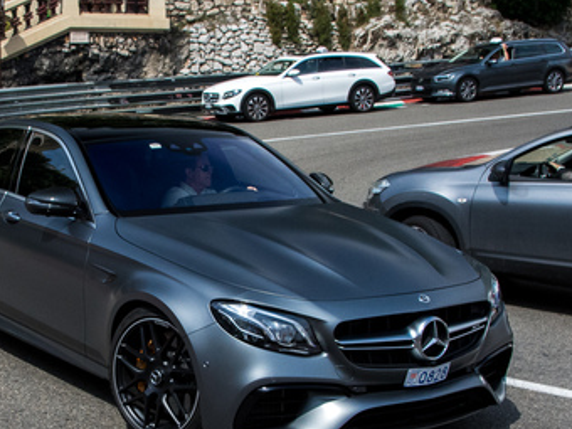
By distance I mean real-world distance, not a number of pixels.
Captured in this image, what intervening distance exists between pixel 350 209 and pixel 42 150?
1.92 meters

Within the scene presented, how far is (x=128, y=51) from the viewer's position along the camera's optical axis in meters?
33.9

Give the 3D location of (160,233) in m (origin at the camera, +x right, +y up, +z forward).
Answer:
(-0.65, -0.10, 5.68)

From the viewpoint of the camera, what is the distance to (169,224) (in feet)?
19.1

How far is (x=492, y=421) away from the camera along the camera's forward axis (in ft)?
19.5

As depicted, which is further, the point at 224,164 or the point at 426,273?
the point at 224,164

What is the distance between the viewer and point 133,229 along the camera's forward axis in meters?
5.75

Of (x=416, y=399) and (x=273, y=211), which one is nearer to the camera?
(x=416, y=399)

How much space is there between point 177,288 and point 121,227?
0.75m

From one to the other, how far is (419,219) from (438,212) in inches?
9.7

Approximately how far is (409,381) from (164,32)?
30755mm

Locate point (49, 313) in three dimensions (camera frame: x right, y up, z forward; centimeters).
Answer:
(-135, -56, 614)

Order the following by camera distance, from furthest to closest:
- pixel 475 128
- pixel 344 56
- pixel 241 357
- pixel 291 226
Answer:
pixel 344 56
pixel 475 128
pixel 291 226
pixel 241 357

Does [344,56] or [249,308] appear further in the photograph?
[344,56]

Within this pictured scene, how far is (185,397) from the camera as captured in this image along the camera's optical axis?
5226 mm

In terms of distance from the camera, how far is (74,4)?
32526mm

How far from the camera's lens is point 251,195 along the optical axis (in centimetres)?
646

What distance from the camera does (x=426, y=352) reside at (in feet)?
17.0

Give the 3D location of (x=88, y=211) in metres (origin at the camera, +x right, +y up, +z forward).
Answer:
(-1.10, 0.02, 6.01)

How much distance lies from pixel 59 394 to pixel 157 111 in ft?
67.0

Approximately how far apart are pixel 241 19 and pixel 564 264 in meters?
29.4

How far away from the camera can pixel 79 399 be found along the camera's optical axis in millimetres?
6141

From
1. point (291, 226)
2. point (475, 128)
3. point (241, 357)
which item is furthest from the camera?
point (475, 128)
